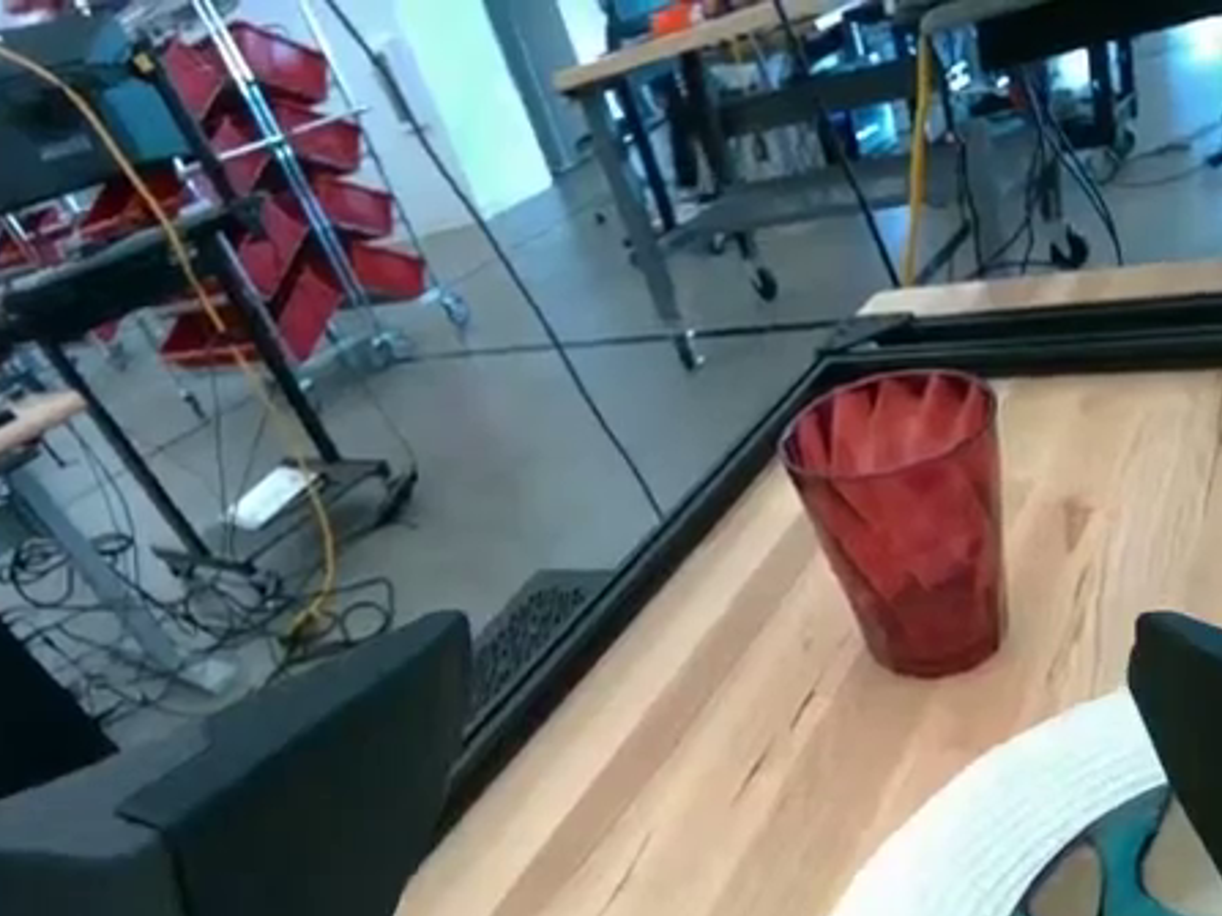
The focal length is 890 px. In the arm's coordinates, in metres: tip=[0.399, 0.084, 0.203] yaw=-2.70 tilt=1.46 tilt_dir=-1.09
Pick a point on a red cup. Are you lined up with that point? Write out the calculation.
Red cup: at (892, 441)
Spot straight below the gripper: below the image
Offset right in the image ≈ 0.032 m
Offset up in the image ≈ 0.293 m
Image right, in the arm's axes = (cos(yaw), sin(yaw)) = (cos(-2.70), sin(-2.70)) = (-0.904, -0.427)
Image up, in the arm's axes = (-sin(yaw), cos(yaw)) = (0.427, -0.904)
Move = offset right × image right + offset up × image up = 0.032 × (-0.904, -0.427) + 0.293 × (0.427, -0.904) = (0.096, -0.279) m
New position = tip + move = (0.399, 0.084) + (0.096, -0.279) = (0.495, -0.195) m
Length of the move = √(0.096² + (-0.279)²) = 0.295 m
Lined up (within 0.02 m)? 0.295 ≥ 0.02, so no
